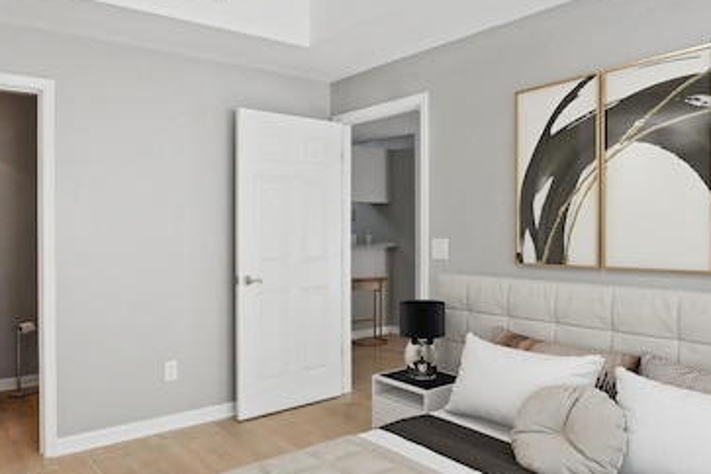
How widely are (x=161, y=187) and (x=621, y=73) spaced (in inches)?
105

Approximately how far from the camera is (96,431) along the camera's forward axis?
3484mm

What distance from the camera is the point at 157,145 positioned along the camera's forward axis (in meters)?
3.70

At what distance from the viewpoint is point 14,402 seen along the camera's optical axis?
4369mm

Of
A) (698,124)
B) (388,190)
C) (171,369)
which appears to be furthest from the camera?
(388,190)

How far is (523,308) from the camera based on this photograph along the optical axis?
2973 millimetres

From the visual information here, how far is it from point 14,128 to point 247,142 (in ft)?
6.86

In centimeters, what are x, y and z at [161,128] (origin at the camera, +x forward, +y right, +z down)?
(372, -121, -68)

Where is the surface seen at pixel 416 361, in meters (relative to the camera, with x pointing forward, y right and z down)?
(3.29, 0.34, 0.69)

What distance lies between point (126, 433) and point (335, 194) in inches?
82.9

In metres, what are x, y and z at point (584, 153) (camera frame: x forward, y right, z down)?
(2.83, 1.09, -0.40)

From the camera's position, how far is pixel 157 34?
135 inches

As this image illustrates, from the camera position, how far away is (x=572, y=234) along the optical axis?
2.87 metres

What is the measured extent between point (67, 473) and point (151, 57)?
2434 millimetres

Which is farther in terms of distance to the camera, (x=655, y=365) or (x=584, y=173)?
(x=584, y=173)

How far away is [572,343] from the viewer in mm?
2747

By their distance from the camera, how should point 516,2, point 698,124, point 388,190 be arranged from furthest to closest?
point 388,190, point 516,2, point 698,124

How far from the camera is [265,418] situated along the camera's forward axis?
3.97m

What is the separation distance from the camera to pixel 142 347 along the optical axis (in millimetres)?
3660

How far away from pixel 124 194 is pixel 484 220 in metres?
2.14

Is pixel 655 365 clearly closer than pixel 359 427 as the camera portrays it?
Yes

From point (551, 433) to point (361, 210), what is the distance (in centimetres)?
543

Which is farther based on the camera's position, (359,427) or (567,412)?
(359,427)
